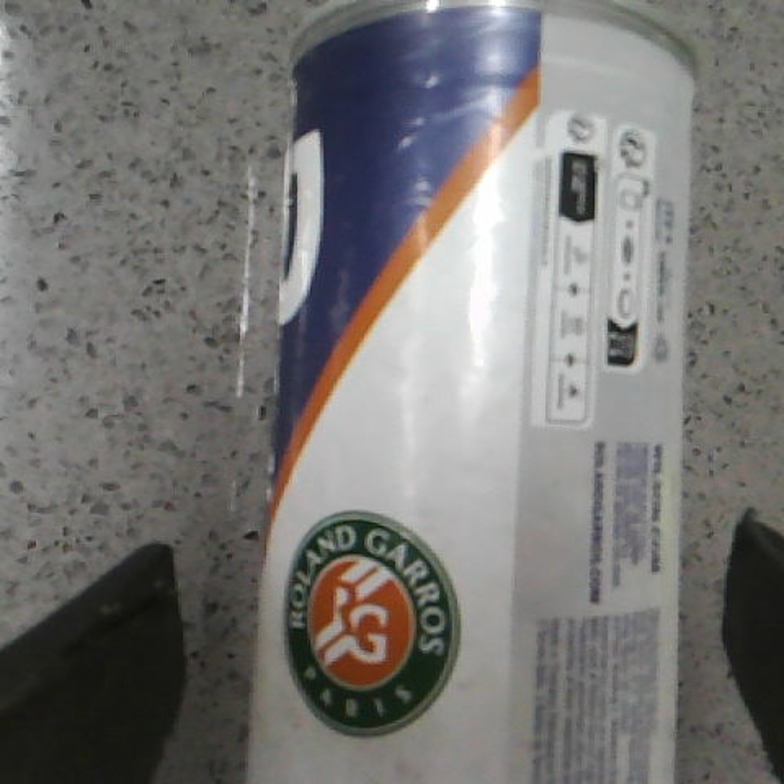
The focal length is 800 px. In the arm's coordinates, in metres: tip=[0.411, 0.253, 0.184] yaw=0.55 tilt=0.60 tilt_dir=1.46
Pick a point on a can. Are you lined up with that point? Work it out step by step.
Can: pixel (467, 595)
Going straight down, the gripper lands at: (455, 592)
Gap right in the picture ≈ -0.004 m
Gap up in the picture ≈ 0.003 m
Picture right, in the arm's axes = (cos(yaw), sin(yaw)) = (cos(0.55), sin(0.55)) = (0.853, 0.523)
Picture up, in the arm's axes = (-sin(yaw), cos(yaw)) = (-0.523, 0.853)
Move = gap right · picture right + gap up · picture up = -0.004 · (0.853, 0.523) + 0.003 · (-0.523, 0.853) = (-0.005, 0.000) m
Target = tip + move = (0.411, 0.253) + (-0.005, 0.000) = (0.406, 0.253) m
Length of the move = √((-0.005)² + 0.000²) = 0.005 m
Lined up (within 0.02 m)? 0.005 < 0.02, so yes
